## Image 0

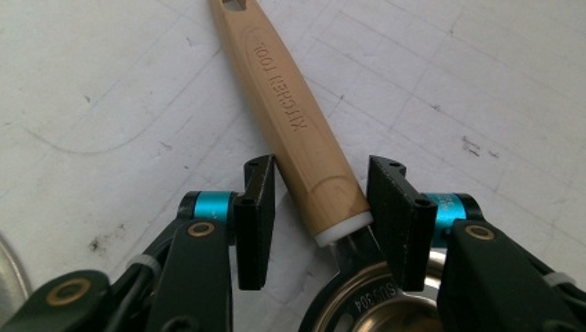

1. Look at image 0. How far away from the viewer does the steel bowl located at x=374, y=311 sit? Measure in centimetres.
8.2
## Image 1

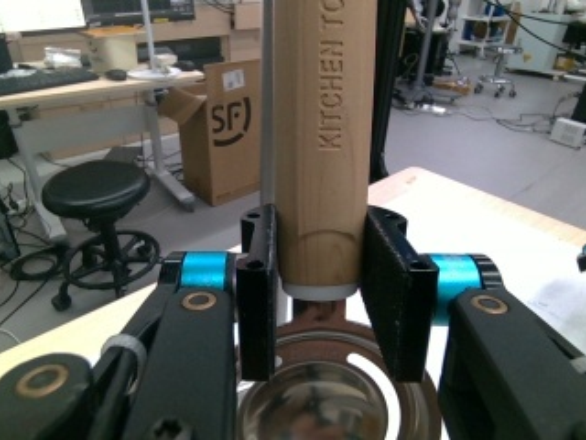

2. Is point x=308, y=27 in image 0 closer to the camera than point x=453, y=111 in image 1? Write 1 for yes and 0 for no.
1
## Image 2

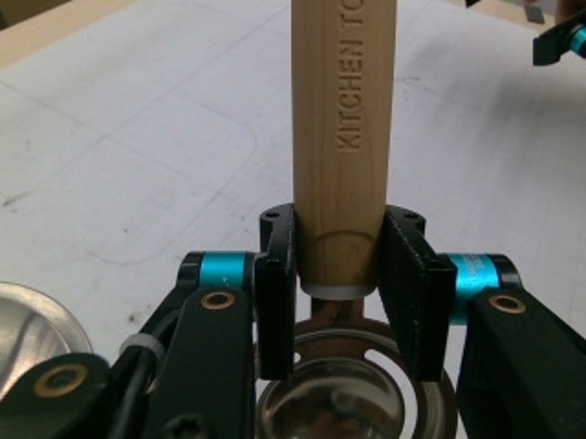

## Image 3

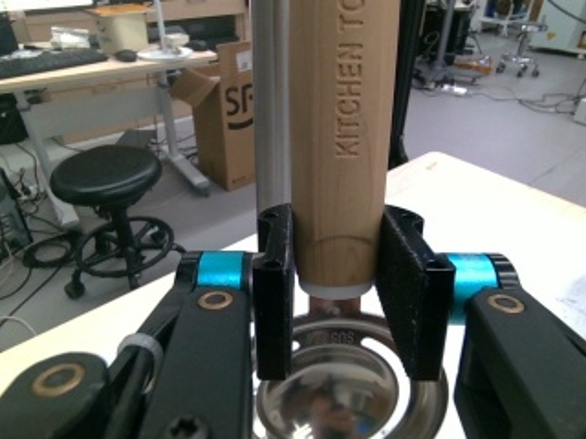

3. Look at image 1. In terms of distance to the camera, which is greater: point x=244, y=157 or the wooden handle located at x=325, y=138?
point x=244, y=157
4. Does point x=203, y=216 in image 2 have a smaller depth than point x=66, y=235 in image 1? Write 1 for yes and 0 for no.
1
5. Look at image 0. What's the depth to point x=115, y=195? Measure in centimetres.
10.8
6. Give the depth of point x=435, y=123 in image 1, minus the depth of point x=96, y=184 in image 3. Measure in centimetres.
226.0
